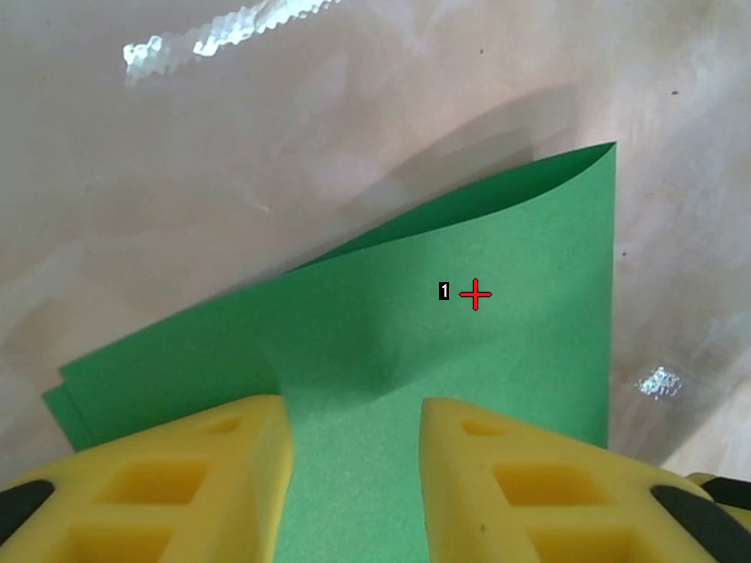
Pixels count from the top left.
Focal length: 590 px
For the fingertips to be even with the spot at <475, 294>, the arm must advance 1.7 centimetres.
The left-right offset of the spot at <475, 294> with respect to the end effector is 2.2 centimetres right.
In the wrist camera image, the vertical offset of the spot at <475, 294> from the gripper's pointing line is 1.3 centimetres up.
